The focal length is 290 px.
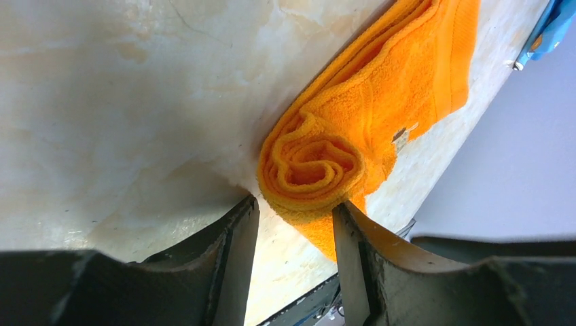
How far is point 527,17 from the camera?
0.404 metres

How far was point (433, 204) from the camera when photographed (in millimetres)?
746

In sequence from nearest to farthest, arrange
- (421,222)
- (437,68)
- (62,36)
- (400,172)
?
(62,36) → (437,68) → (400,172) → (421,222)

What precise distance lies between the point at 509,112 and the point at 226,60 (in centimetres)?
74.1

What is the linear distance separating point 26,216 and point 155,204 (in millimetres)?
35

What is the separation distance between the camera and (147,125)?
87 mm

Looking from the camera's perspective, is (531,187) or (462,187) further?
(462,187)

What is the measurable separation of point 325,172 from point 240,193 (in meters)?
0.041

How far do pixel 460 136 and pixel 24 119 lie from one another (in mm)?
625

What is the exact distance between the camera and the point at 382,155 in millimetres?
211

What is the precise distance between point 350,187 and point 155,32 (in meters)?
0.091

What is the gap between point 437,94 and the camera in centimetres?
21.6

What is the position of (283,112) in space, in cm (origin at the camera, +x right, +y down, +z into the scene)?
(-0.4, -2.2, 13.0)

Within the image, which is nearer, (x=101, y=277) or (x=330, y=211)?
(x=101, y=277)

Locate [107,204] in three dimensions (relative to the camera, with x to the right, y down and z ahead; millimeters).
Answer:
(-58, 13, 91)

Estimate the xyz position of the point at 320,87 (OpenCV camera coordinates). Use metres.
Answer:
(0.013, -0.035, 0.135)

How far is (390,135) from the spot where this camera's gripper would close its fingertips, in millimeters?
93

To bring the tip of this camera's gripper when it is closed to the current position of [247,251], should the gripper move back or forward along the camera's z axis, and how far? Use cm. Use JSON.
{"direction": "back", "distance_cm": 3.0}

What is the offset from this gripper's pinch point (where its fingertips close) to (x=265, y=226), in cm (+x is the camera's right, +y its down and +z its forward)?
(-1.7, 1.9, 2.8)

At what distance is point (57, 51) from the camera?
0.062 meters

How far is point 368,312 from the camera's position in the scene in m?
0.075

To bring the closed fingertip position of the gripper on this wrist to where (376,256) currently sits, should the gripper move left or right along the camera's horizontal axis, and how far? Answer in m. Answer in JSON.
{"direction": "right", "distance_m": 0.021}

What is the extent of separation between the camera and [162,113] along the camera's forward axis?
88 millimetres

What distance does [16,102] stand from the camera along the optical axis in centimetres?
6.2

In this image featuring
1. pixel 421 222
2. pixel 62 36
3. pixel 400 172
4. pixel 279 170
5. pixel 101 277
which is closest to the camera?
pixel 101 277

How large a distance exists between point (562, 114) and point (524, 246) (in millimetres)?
622

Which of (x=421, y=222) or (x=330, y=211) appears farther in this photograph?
(x=421, y=222)
